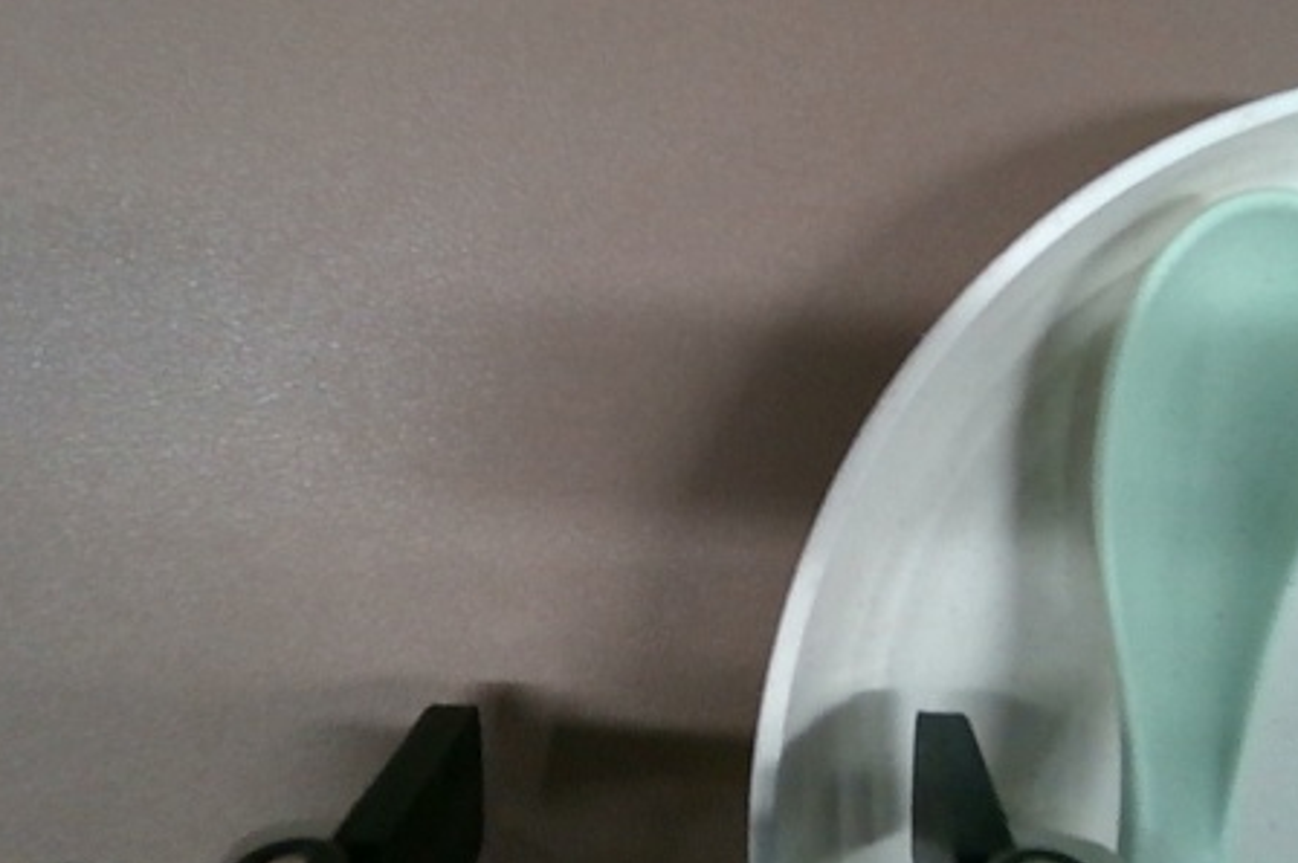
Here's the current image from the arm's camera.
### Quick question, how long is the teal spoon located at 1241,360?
Maybe 8.4 cm.

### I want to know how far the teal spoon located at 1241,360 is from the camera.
15.7 cm.

